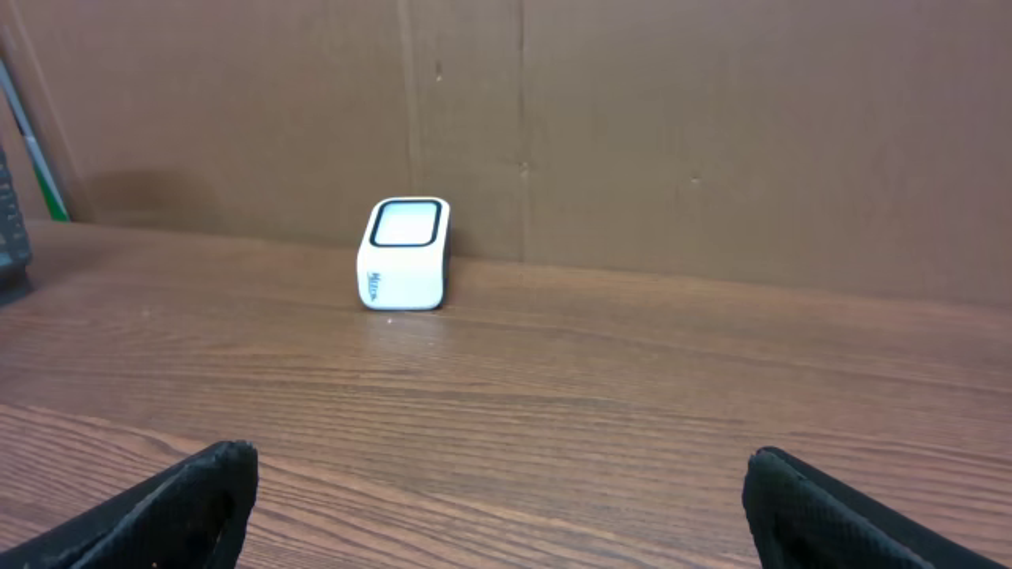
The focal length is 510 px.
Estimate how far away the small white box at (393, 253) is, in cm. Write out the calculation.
True span ≈ 9.2 cm
Edge pixels: (359, 253), (448, 253)
Span in the image = 448 − 359 = 89 px
Distance from the camera = focal length × true span / span in the image = 510 × 9.2 / 89 = 52.7 cm
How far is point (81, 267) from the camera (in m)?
0.678
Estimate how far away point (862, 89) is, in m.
0.488
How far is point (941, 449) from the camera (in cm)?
34.8
